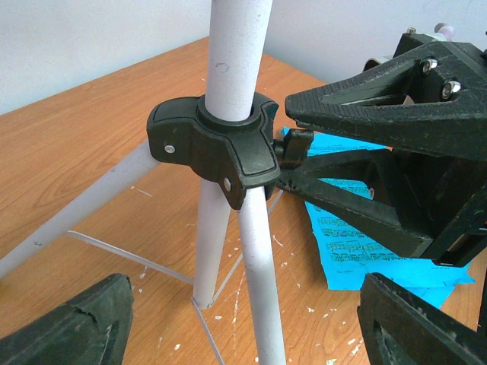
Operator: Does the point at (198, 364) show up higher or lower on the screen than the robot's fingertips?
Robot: lower
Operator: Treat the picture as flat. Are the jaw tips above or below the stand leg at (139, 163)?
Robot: below
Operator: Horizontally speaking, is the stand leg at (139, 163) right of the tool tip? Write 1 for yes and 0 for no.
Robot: 0
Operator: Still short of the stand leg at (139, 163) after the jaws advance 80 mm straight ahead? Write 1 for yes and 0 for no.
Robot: 0
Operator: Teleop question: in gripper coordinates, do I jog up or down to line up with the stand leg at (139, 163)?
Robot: up
